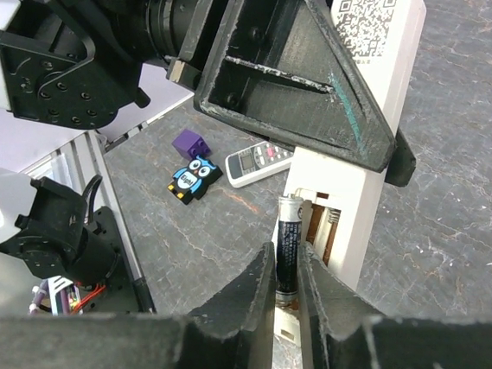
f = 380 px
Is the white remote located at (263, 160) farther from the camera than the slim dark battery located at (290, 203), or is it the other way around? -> the white remote
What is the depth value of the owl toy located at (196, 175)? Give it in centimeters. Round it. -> ~52 centimeters
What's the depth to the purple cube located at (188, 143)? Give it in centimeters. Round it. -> ~54 centimeters
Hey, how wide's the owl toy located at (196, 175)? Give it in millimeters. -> ~67 millimeters
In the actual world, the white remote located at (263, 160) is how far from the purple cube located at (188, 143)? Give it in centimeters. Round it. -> ~12 centimeters
